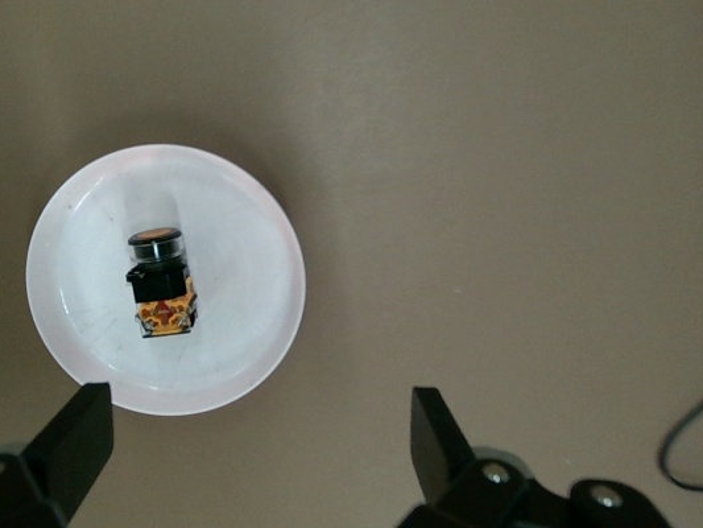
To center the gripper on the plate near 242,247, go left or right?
left
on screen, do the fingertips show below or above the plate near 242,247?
below
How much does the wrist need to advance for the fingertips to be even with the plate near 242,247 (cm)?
18.9
